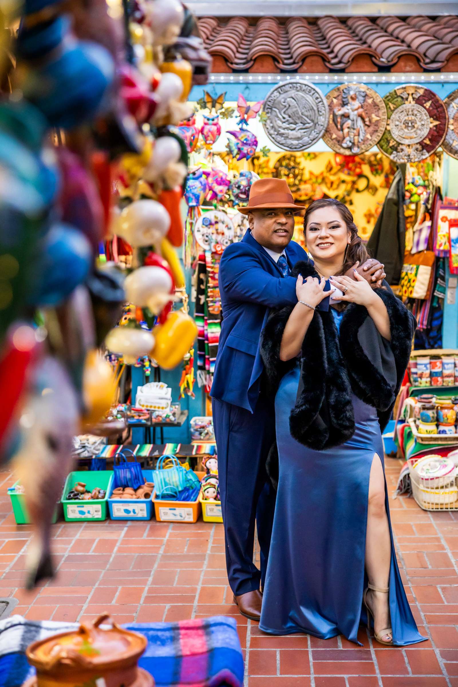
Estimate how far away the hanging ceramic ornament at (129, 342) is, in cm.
127.6
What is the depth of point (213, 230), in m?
5.09
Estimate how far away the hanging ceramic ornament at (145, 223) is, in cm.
121.0
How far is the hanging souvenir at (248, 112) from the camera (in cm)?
483.2
